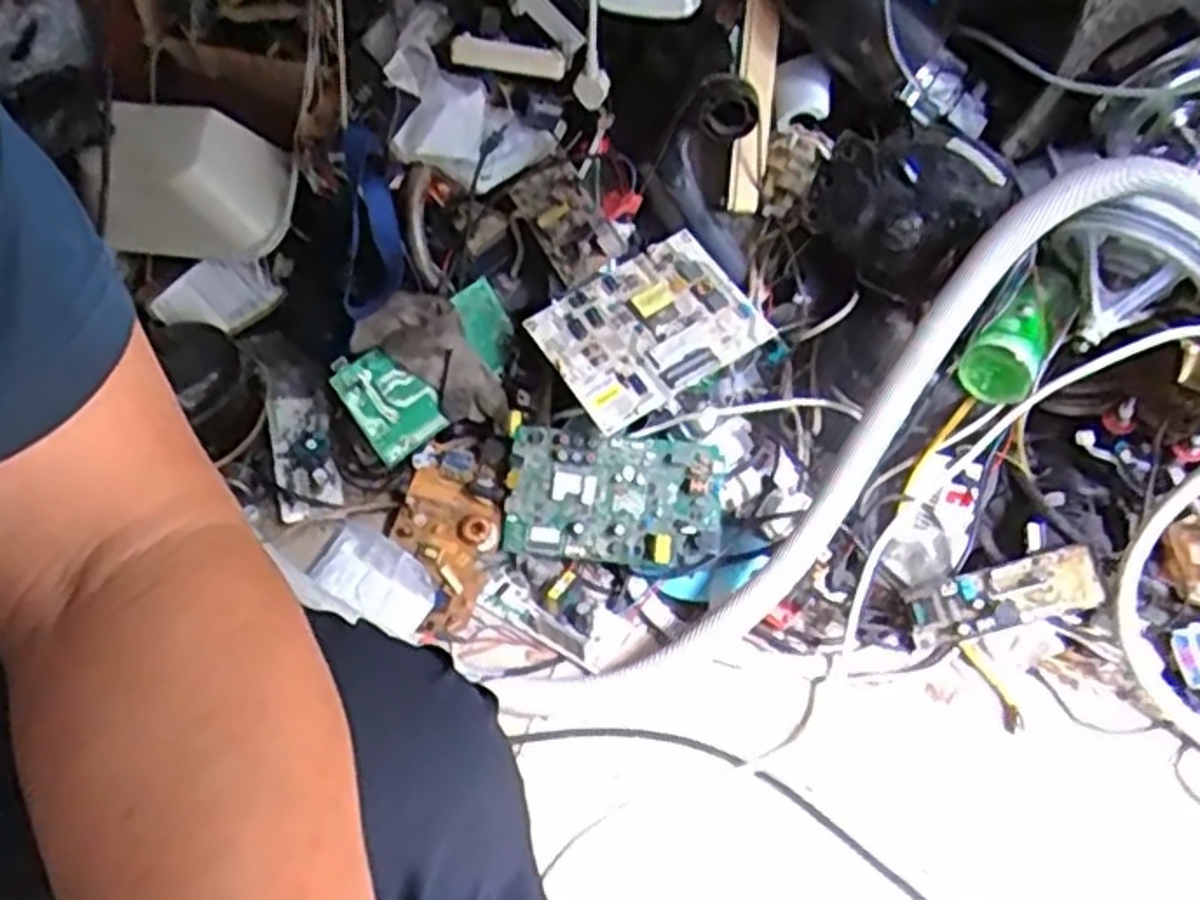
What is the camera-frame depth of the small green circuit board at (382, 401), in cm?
97.2
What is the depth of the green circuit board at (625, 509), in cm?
96.7
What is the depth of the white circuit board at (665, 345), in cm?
94.4
